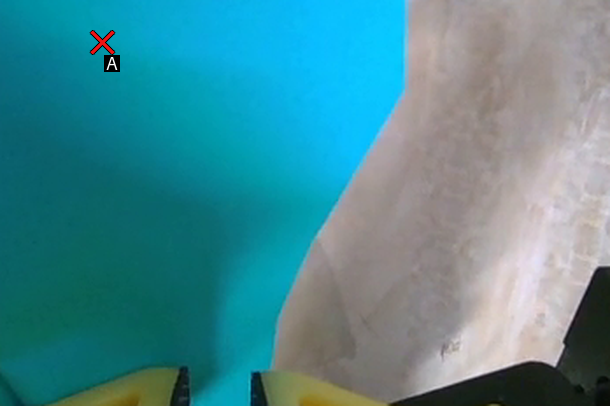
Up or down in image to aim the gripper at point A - up
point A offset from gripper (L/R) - 0.5 inches to the left
